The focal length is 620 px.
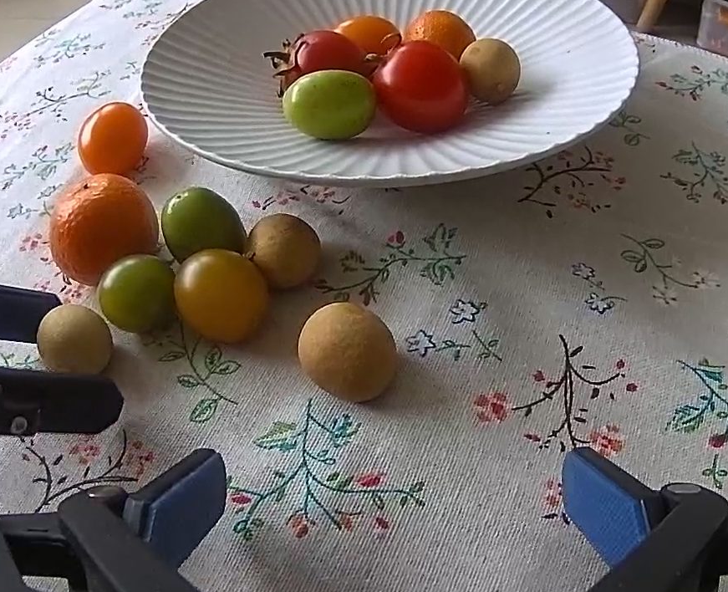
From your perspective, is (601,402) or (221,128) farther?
(221,128)

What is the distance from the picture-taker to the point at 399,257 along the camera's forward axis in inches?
8.12

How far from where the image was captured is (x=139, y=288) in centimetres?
18.4

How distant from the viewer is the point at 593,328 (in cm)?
18.6

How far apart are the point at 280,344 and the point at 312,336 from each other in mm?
26

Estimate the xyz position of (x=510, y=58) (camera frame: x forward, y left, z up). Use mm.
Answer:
(229, -57, 94)

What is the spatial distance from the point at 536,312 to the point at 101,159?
0.186 meters

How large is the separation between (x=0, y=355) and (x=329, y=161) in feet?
0.445

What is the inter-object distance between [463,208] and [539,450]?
9.6cm

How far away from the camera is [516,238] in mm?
211

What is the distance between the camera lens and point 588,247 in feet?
0.686

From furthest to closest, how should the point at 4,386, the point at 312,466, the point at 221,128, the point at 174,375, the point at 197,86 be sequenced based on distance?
1. the point at 197,86
2. the point at 221,128
3. the point at 174,375
4. the point at 312,466
5. the point at 4,386

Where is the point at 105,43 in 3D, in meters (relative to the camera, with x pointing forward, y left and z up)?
(0.356, 0.168, 0.163)

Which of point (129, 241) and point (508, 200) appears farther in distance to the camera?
point (508, 200)

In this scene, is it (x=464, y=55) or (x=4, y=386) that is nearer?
(x=4, y=386)

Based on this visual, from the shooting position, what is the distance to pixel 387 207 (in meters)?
0.226

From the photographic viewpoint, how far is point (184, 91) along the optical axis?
0.235 m

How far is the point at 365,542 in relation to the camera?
14.8cm

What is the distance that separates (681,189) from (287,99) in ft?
0.527

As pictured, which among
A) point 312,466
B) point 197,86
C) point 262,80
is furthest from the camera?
point 262,80

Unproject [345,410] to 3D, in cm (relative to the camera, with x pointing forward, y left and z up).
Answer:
(17.3, 0.5, -3.2)

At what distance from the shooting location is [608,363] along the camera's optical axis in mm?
178

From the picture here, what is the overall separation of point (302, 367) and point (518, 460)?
0.068 meters
